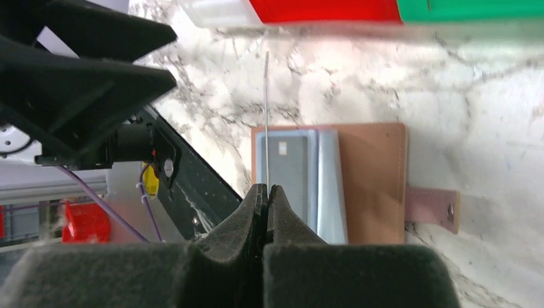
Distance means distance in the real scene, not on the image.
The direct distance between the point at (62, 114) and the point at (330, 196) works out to 19cm.
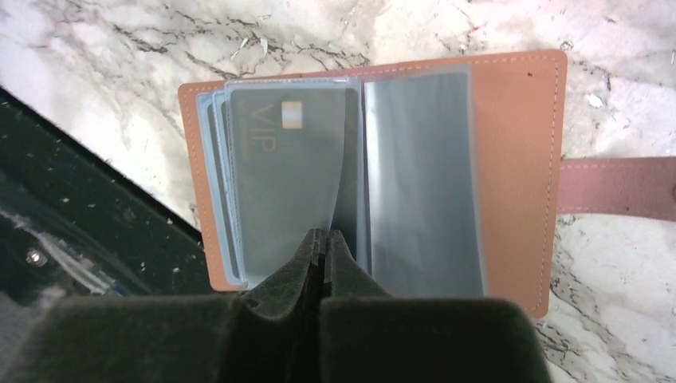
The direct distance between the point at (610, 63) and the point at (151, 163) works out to 21cm.
